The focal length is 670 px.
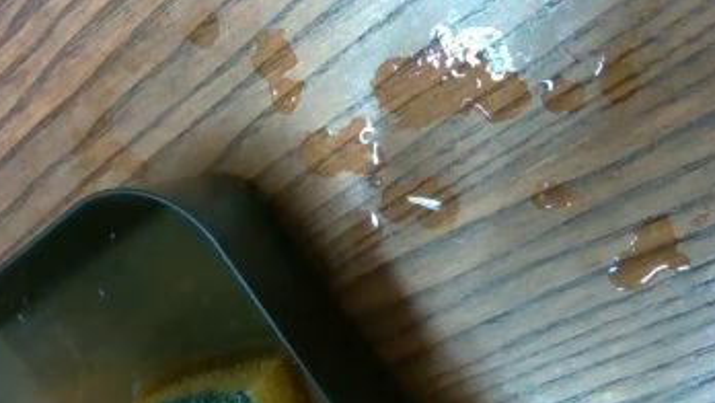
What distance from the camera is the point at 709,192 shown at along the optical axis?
6.22 inches

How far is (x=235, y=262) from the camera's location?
0.155m

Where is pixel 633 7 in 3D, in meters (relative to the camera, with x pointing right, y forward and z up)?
(0.065, 0.152, 0.046)

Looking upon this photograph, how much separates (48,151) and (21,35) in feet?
0.111

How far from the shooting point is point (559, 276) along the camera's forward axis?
0.575 ft

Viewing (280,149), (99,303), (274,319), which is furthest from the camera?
(99,303)

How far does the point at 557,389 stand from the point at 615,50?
9.5 centimetres

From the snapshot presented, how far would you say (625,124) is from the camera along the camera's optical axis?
160 mm

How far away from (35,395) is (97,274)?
0.058 meters

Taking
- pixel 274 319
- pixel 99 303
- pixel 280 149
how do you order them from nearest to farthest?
1. pixel 274 319
2. pixel 280 149
3. pixel 99 303

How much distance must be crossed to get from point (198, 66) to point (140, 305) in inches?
3.01

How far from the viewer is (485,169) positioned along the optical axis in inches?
6.81

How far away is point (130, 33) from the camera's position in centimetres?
19.2

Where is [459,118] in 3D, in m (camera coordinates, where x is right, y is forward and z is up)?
(0.027, 0.172, 0.021)

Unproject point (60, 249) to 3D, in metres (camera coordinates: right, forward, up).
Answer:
(-0.079, 0.187, -0.013)

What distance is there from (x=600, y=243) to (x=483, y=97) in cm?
4.9

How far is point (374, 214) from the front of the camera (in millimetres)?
186

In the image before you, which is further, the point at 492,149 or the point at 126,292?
the point at 126,292

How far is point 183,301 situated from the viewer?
0.207 m

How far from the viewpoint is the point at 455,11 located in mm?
164

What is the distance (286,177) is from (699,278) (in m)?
0.114

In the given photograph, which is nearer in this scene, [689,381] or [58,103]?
[689,381]

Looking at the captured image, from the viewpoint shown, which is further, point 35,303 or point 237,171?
point 35,303
